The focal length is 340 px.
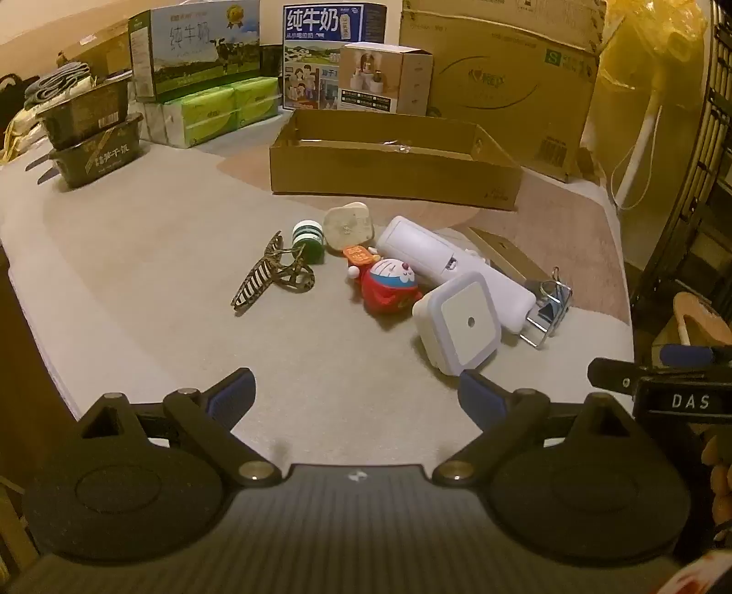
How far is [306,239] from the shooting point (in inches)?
12.34

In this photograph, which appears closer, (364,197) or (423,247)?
(423,247)

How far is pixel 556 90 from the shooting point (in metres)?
0.465

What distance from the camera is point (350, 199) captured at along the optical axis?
0.427 m

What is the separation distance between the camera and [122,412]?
0.235 ft

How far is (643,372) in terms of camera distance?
13.3cm

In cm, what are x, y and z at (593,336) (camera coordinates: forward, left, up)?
(28.2, -23.8, -4.8)

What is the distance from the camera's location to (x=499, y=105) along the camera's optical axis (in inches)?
21.55

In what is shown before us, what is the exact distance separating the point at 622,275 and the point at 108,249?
66.3cm

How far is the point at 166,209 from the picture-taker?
0.392m

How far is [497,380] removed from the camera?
246 millimetres

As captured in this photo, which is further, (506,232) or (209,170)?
(209,170)

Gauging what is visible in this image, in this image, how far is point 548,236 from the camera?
0.410 meters

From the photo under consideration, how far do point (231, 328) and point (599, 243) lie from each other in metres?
0.494

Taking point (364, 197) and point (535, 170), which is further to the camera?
point (535, 170)

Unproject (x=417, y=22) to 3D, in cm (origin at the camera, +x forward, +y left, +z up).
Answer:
(51.9, -12.1, 53.2)

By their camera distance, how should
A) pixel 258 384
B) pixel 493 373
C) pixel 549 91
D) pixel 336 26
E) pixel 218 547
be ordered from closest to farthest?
pixel 218 547, pixel 258 384, pixel 493 373, pixel 549 91, pixel 336 26

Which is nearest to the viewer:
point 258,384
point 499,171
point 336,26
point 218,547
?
point 218,547

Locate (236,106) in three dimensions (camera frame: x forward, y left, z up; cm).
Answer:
(59.6, 24.7, 37.5)

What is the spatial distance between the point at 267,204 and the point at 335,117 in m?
0.252

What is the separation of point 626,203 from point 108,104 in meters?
1.397

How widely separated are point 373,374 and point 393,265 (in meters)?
0.086

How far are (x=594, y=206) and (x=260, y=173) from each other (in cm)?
58.4
